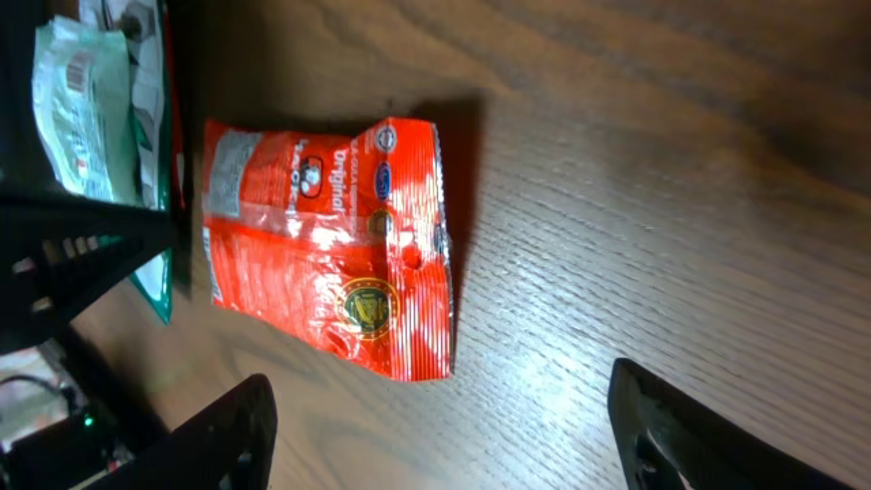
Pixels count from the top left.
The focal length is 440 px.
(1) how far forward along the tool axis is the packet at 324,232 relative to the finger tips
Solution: Around 97 mm forward.
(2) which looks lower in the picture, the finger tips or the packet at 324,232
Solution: In the picture, the finger tips appear lower than the packet at 324,232.
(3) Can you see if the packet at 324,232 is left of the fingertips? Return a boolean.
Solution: true
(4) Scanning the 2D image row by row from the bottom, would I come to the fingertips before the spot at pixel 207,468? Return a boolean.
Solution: False.
